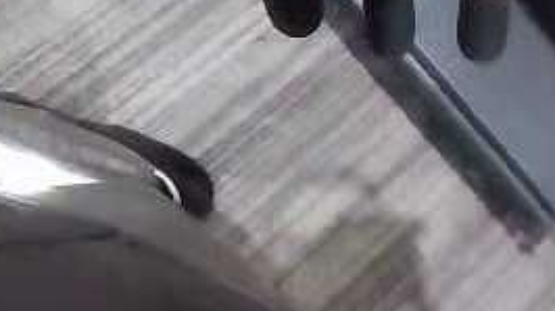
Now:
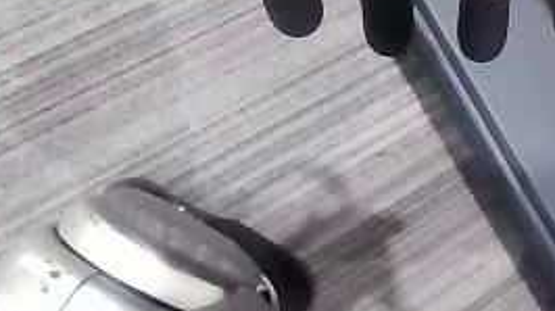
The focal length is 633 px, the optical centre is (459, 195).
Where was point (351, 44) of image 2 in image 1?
out of view
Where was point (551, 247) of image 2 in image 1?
[428, 83]
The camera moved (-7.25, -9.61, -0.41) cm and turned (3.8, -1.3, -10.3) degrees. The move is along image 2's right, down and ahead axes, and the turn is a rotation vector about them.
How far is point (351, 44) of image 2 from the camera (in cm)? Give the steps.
In image 1: out of view, so can't triangulate
Depth by eye ≈ 62.3 cm
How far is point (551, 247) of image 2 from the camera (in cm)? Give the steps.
In image 1: (428, 83)
Lens distortion: small
Without the rotation = (428, 83) rotated by (-3.8, 1.3, 10.3) degrees = (459, 123)
Disparity in y = 123 − 247 = -124 px
Pixels from centre = 123 − 195 = -72 px
Depth = (focal length × move down − pixels from centre × move ahead) / disparity = (633 × (-9.61) − (-72) × (-0.41)) / (-124) = (-6083.13 − 29.52) / (-124) = -6112.65 / (-124) = 49.3 cm
